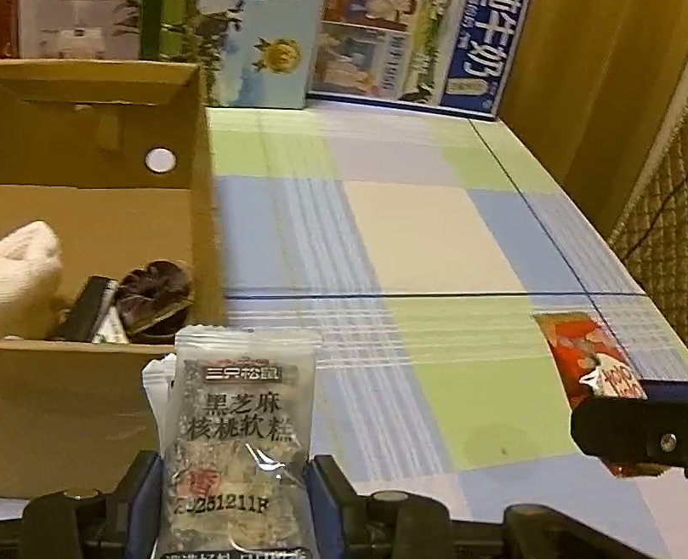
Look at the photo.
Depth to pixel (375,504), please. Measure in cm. About 10.7 centimetres.
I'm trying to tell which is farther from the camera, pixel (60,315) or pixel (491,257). Pixel (491,257).
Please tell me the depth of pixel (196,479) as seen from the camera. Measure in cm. About 14.2 centimetres.
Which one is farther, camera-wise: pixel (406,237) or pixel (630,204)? Pixel (630,204).
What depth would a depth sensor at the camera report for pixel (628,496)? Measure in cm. About 41.5 centimetres.
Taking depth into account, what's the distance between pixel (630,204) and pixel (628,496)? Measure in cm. About 87.0 centimetres.
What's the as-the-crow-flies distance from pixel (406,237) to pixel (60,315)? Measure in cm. About 32.9 centimetres.
